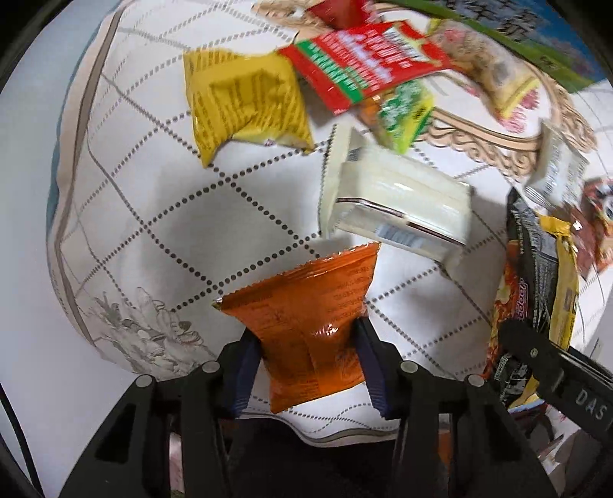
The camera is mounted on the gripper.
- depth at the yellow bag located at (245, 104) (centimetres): 13
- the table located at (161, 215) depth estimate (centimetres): 14
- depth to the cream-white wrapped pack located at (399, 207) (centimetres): 13
